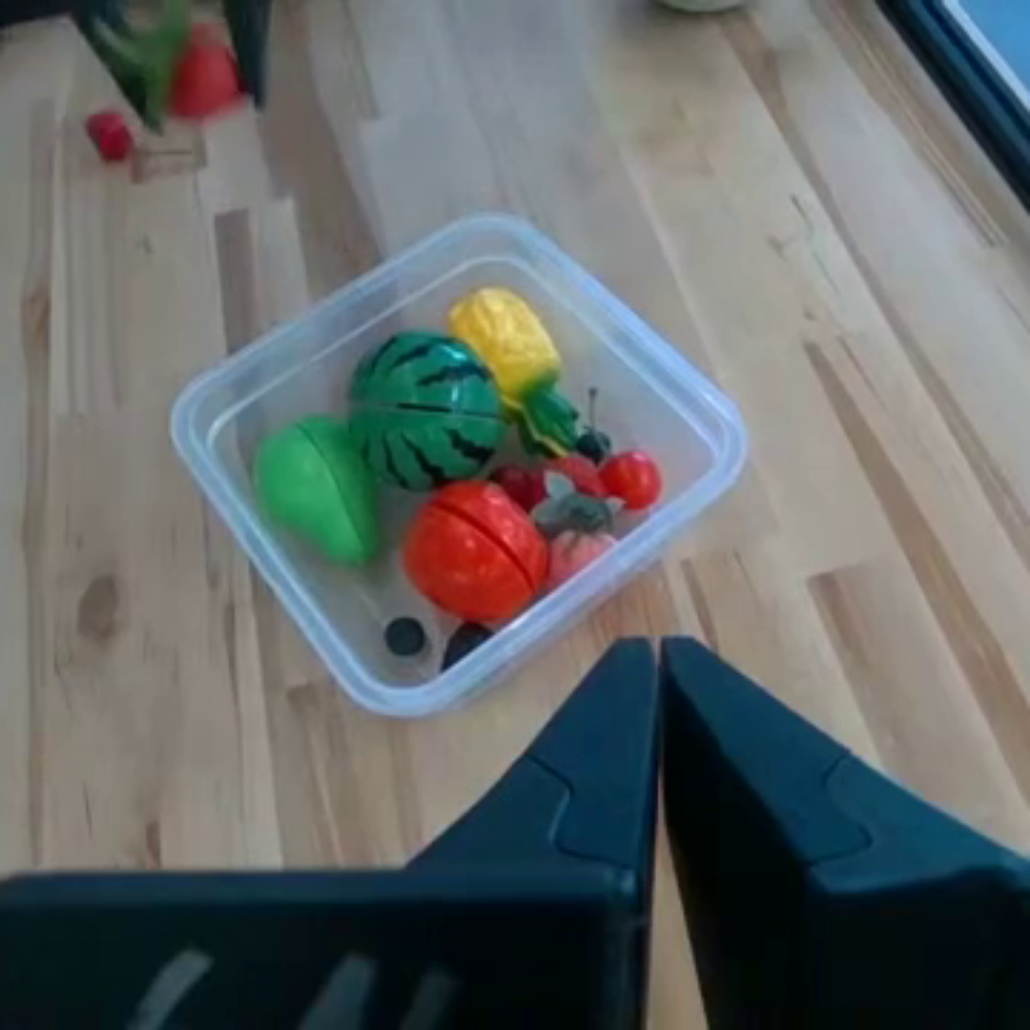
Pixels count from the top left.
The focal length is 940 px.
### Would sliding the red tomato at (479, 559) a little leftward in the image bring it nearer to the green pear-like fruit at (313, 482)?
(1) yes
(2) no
1

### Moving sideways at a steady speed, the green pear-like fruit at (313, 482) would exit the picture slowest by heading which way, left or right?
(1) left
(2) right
2

